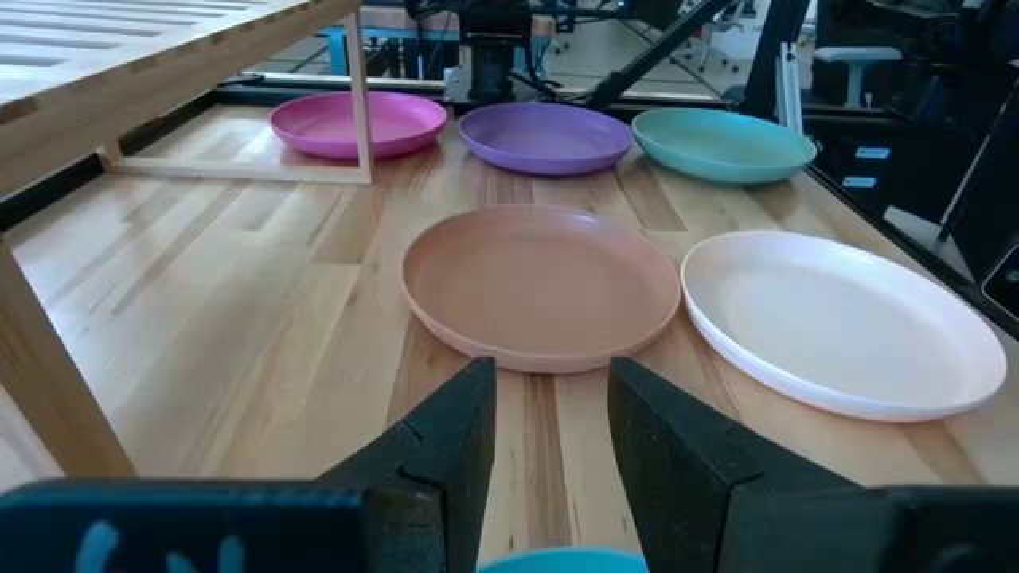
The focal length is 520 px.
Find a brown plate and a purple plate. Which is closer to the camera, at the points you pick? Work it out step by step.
Brown plate: at (543, 288), depth: about 36.8 cm
Purple plate: at (535, 137), depth: about 61.6 cm
Depths: 36.8 < 61.6
Closer to the camera: brown plate
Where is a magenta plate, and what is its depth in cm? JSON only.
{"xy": [312, 120], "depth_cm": 61.4}
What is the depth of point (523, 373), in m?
0.296
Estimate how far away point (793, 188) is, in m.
0.544
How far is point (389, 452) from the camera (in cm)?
6.5
